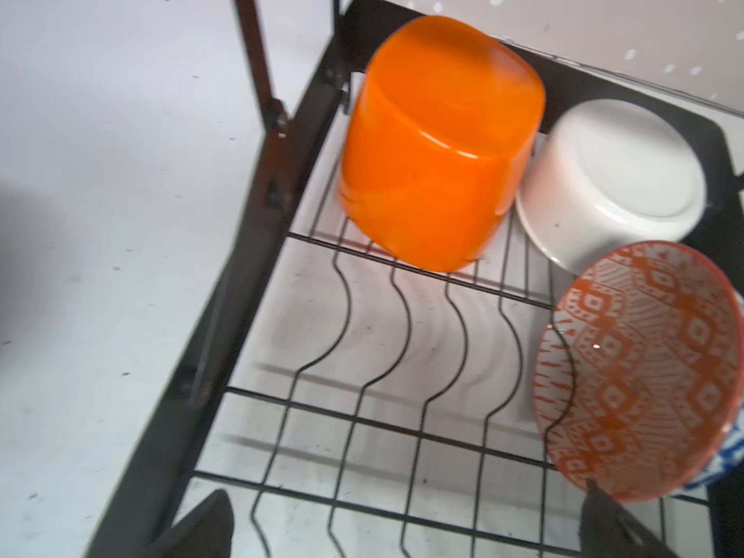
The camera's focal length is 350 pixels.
Shift the hand to face the plain white bowl located at (613, 182): how much over and up or down? 4.7 in right, 2.2 in up.
what's the side-to-side gap from the fingers to the dish rack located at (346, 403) 1.3 in left.
How far past the fingertips, in the pointing direction, is the dish rack? 3.7 in.
What is the lateral distance, with direction, from the gripper tips to the orange-patterned bowl located at (644, 334)? 5.4 in right.
Is the gripper going to be short of the plain white bowl located at (613, 182) even after moving 3 in in the direction it points? Yes or no? Yes.
